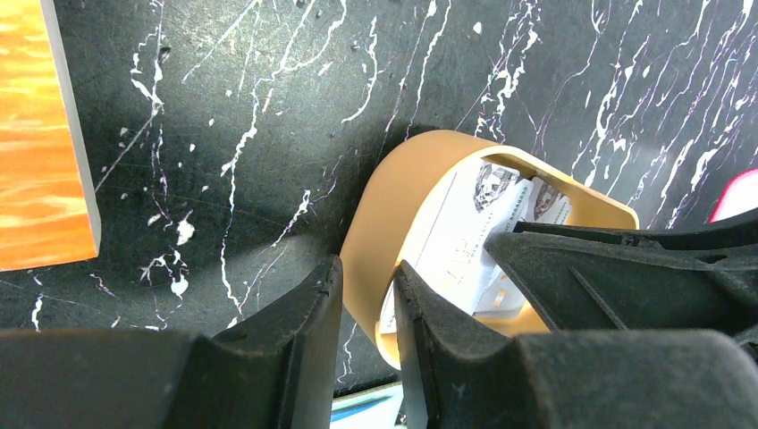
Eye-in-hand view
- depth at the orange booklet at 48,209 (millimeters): 95
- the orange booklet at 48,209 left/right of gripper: left
